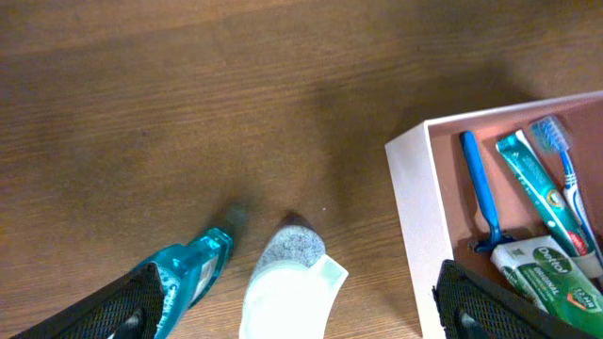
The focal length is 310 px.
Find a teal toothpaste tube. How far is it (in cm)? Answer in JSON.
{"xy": [513, 147], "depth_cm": 29.5}
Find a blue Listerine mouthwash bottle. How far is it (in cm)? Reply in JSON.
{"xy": [191, 264], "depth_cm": 18.4}
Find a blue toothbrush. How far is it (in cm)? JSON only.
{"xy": [486, 245], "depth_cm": 28.8}
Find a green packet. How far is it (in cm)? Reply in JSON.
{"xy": [532, 262], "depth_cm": 25.7}
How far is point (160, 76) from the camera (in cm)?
31.5
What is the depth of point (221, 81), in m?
0.315
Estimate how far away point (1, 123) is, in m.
0.307
